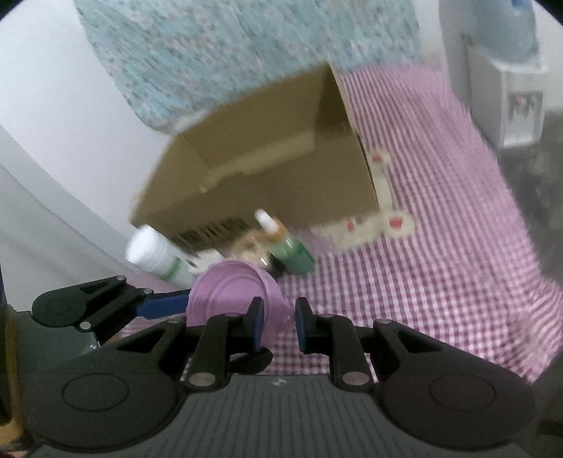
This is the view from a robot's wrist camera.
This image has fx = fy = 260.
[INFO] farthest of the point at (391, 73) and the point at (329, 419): The point at (391, 73)
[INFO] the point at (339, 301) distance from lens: 24.9 centimeters
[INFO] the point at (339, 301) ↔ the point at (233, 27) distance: 94.7 centimeters
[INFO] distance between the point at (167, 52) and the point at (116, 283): 102.5 centimeters
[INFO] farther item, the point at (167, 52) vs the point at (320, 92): The point at (167, 52)
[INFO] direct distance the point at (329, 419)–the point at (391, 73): 55.4 centimeters
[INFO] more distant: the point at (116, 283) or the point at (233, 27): The point at (233, 27)
